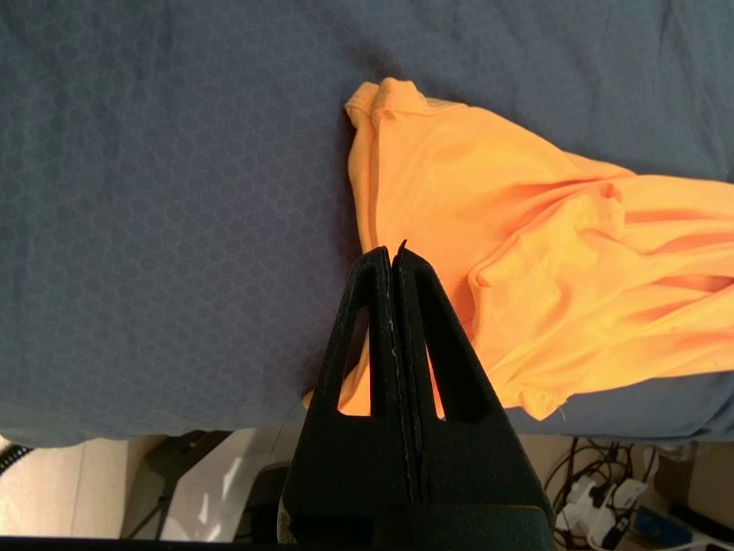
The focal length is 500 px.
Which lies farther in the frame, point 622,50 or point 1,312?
point 622,50

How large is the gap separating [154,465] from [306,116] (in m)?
0.567

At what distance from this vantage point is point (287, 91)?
0.697ft

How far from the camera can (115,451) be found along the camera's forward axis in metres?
0.728

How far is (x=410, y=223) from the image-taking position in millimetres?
228

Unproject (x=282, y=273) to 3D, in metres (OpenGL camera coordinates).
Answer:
(-0.038, 0.001, -0.225)

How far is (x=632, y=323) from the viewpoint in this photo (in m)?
0.348

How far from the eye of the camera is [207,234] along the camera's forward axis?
20.4 cm

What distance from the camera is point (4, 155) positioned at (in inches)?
6.68

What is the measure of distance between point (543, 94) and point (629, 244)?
0.118 metres

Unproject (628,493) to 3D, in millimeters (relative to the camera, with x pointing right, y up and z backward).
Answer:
(717, -597, -1376)

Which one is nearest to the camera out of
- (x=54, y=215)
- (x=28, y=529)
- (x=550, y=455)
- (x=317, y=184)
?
(x=54, y=215)

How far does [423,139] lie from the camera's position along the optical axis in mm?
222

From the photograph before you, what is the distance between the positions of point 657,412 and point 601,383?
14.2 centimetres

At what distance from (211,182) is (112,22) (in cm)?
6.6

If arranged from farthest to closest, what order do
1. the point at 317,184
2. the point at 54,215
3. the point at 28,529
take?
1. the point at 28,529
2. the point at 317,184
3. the point at 54,215

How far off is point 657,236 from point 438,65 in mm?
205

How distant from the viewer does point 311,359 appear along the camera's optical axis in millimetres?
251

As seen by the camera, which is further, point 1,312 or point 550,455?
point 550,455

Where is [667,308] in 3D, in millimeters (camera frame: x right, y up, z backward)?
(218, -24, -369)

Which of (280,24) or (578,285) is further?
(578,285)

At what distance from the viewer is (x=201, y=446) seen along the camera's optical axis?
577mm

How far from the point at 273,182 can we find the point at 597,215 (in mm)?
185
